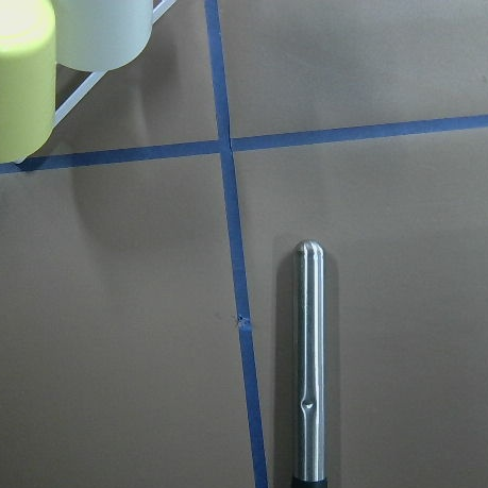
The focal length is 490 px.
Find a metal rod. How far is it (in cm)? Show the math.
Pixel: (308, 257)
Edges: (307, 240), (309, 481)
Size in the image = √((309 - 307)² + (481 - 240)²) = 241 px
True size ≈ 17.3 cm
Distance = focal length · true size / size in the image = 490 · 17.3 / 241 = 35.2 cm
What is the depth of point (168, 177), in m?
0.370
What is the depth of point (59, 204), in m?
0.367
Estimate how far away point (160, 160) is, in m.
0.370
